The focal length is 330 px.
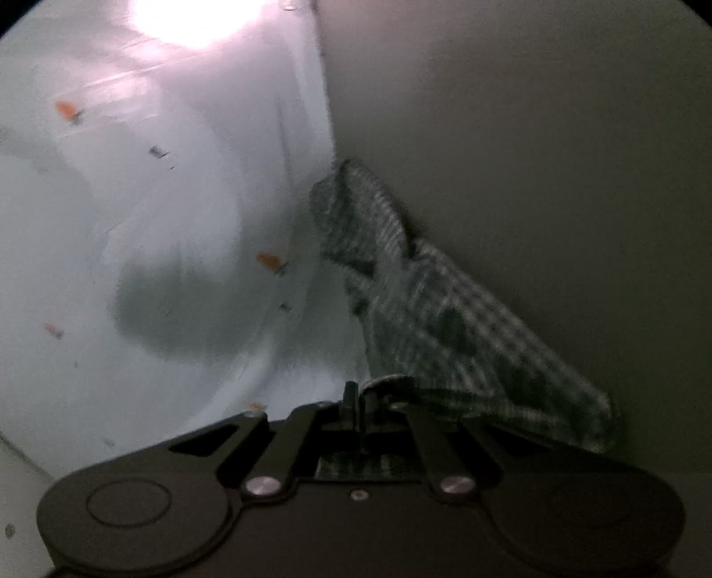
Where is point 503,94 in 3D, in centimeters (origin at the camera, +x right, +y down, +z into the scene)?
(7.8, -10.7, 13.0)

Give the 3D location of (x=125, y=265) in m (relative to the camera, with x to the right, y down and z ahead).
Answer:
(-0.390, -0.065, 0.463)

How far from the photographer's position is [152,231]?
0.454 metres

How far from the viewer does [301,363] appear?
0.729 metres

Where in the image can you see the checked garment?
(427,311)

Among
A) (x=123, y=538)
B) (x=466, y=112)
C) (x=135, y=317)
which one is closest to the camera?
(x=123, y=538)

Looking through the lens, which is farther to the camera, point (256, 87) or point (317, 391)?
point (317, 391)

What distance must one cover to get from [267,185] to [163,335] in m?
0.349

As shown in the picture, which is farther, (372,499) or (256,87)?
(256,87)

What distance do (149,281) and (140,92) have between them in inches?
12.72

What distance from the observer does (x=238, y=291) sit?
58.4 centimetres

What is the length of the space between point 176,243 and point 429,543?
0.555 m

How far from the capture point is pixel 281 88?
0.426m

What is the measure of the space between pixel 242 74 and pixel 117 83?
20.0cm

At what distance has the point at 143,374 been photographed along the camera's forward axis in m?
0.588

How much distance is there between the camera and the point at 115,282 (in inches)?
18.49

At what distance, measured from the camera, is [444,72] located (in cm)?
16.7

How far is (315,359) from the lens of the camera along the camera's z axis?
2.427 feet
